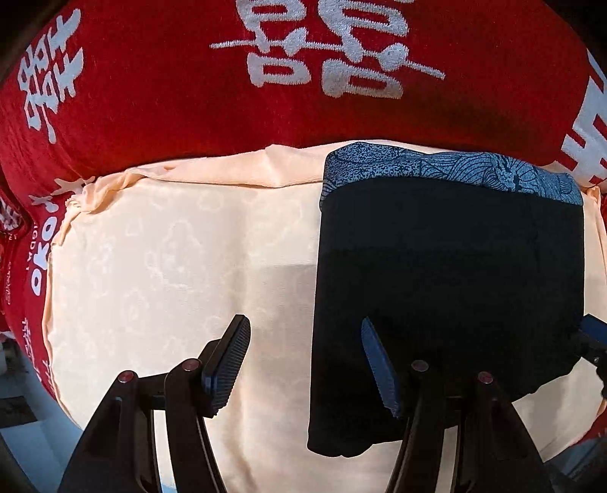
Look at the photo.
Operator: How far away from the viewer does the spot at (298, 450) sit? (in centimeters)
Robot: Somewhere near 17.6 centimeters.
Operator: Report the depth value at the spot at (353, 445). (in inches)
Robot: Maybe 3.7 inches.
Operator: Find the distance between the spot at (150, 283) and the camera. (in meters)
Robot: 0.228 meters from the camera.
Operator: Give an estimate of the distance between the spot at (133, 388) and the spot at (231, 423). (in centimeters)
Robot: About 19.3 centimeters apart.
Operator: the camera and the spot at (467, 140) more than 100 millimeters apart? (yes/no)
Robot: yes
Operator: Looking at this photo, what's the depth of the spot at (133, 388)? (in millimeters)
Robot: I'd estimate 56 millimeters.
